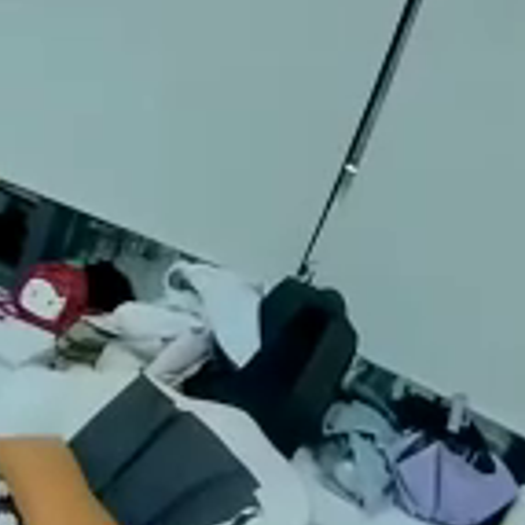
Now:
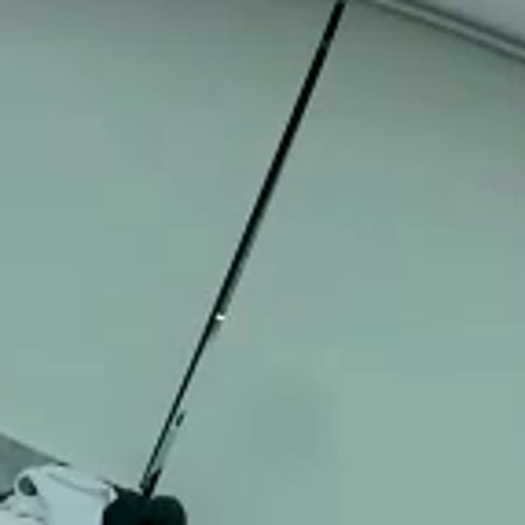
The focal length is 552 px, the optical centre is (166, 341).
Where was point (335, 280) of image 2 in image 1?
[504, 63]
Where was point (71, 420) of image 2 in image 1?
[219, 222]
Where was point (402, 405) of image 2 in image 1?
out of view
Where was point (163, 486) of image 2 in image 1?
[320, 277]
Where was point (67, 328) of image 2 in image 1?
[213, 121]
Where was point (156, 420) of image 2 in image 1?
[310, 214]
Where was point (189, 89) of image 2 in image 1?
out of view
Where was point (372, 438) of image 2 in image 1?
out of view
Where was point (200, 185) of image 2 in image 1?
out of view
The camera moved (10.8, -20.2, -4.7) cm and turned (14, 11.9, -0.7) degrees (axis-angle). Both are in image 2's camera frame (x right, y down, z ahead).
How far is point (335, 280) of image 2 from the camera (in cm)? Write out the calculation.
Match in image 1: (504, 63)
Lens distortion: too large to triangulate
Depth by eye: about 155.0 cm
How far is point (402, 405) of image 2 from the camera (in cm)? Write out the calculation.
Match in image 1: out of view, so can't triangulate
Depth by eye: about 147.6 cm
